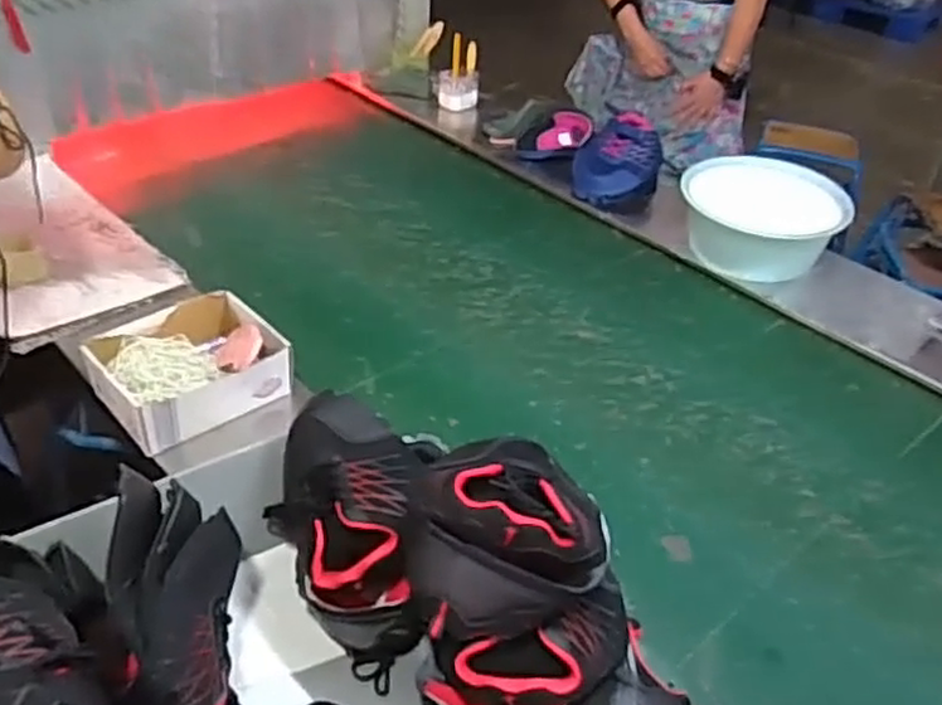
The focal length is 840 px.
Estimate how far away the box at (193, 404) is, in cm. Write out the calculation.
Edge pixels: (104, 406), (275, 329)
Actual span ≈ 26.9 cm
Span in the image = √((275 - 104)² + (406 - 329)²) = 188 px
Depth = focal length · actual span / span in the image = 840 · 26.9 / 188 = 120.2 cm
